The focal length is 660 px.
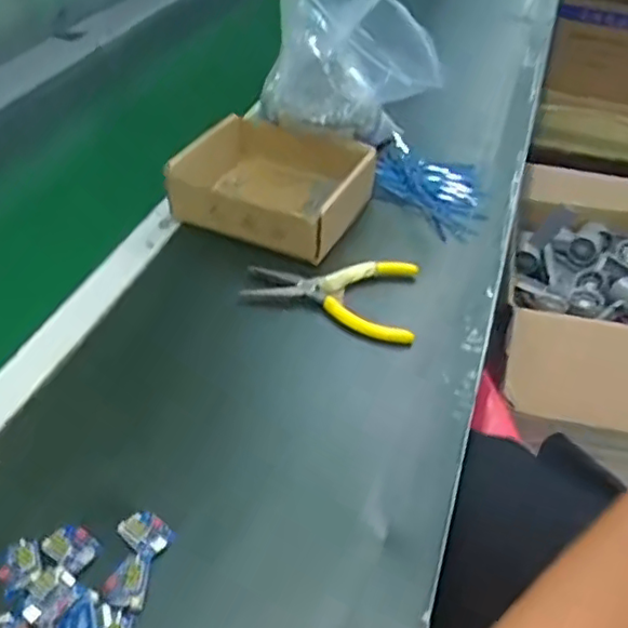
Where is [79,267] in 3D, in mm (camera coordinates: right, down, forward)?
(-514, -103, 1468)

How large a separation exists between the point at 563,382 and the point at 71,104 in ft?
3.396

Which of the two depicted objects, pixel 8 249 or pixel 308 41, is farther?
pixel 8 249

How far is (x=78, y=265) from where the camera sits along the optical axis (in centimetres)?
146.7

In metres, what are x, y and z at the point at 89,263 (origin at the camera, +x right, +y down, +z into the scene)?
(-0.492, -0.112, 1.463)

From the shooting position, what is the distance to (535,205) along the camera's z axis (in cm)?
131.0

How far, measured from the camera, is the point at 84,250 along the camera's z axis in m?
1.451

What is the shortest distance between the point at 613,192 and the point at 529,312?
69.9cm

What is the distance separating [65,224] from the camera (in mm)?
1425

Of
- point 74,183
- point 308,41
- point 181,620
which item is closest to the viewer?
point 181,620

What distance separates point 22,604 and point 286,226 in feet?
1.136

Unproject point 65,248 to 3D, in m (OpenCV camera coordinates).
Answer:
(-0.540, -0.144, 1.454)

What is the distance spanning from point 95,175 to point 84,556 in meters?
1.091

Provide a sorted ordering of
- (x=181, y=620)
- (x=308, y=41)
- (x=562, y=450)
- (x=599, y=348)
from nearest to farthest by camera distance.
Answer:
(x=181, y=620) < (x=562, y=450) < (x=308, y=41) < (x=599, y=348)

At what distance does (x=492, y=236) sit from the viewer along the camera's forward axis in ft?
2.132

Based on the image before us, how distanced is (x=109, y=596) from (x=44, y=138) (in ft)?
3.722

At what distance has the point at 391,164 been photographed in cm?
73.1

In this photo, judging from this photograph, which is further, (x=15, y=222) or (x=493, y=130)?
(x=15, y=222)

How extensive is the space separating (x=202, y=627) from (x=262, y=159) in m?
0.474

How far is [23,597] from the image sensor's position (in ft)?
1.234

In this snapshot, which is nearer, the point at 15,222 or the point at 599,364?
the point at 599,364

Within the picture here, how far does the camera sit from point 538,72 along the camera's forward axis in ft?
3.293

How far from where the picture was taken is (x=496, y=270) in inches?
24.10
